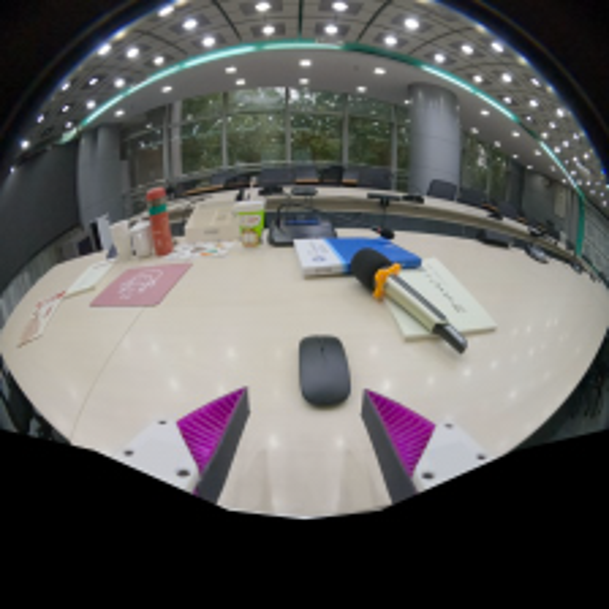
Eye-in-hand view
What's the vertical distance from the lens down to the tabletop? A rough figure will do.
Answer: 23 cm
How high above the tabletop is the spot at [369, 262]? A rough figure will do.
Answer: 6 cm
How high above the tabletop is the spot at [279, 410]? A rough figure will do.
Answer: 0 cm
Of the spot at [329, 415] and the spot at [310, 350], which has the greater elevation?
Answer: the spot at [310, 350]
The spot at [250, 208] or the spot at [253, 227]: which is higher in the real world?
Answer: the spot at [250, 208]
